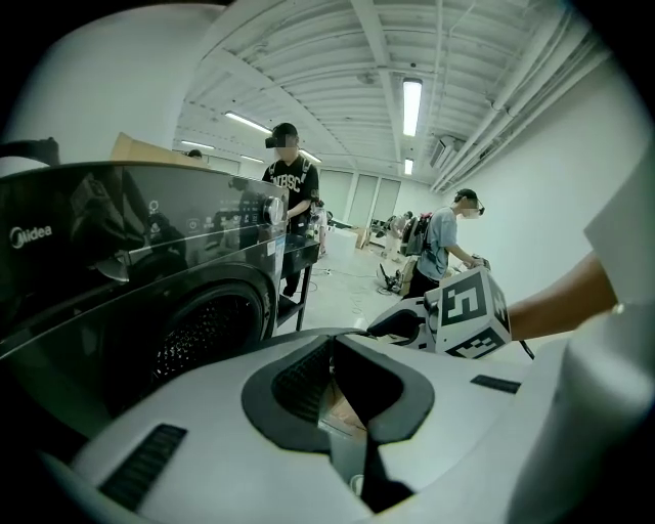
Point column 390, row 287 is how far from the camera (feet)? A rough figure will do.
8ft
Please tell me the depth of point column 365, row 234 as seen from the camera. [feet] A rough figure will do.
16ft
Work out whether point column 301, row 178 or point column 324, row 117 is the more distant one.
Point column 324, row 117
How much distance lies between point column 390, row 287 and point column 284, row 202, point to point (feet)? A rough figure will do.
8ft
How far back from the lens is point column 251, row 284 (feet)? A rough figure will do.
1ft
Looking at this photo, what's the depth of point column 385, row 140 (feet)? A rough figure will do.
10ft
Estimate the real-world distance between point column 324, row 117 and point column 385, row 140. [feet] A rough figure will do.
5ft
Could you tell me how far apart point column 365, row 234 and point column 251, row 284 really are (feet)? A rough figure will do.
16ft
